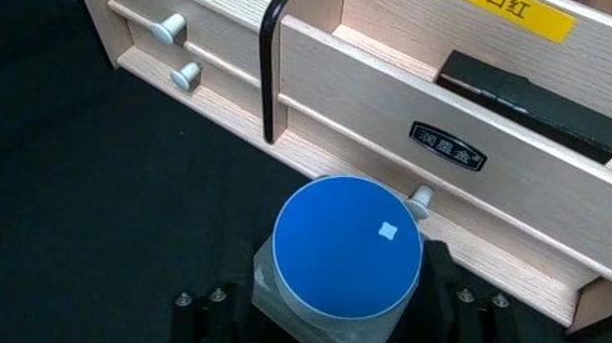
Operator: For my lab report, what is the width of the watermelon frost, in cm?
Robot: 5.3 centimeters
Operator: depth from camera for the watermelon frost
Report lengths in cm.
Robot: 17.3 centimeters
